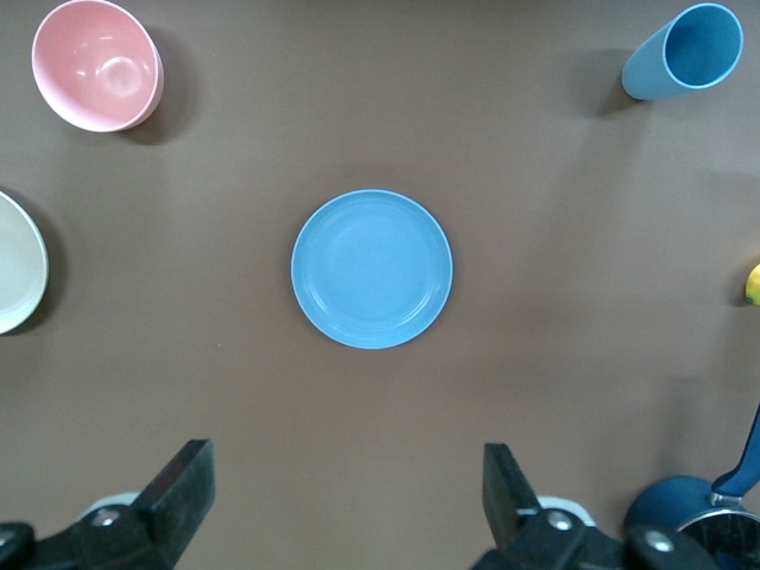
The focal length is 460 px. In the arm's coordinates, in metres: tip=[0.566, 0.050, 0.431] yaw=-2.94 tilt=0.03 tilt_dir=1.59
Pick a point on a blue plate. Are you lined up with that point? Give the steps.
Blue plate: at (372, 270)
Going straight down, the gripper lands at: (373, 284)
Offset right in the image: about -0.001 m
Offset up in the image: about 0.019 m
Image right, in the arm's axes = (cos(yaw), sin(yaw)) = (cos(-2.94), sin(-2.94)) = (-0.980, -0.200)
Image up, in the arm's axes = (-sin(yaw), cos(yaw)) = (0.200, -0.980)
Move = offset right * image right + offset up * image up = -0.001 * (-0.980, -0.200) + 0.019 * (0.200, -0.980) = (0.005, -0.018) m
Goal = tip + move = (0.566, 0.050) + (0.005, -0.018) = (0.571, 0.032) m
Length of the move = sqrt(0.005^2 + (-0.018)^2) = 0.019 m
Lined up (within 0.02 m)? 0.019 < 0.02, so yes
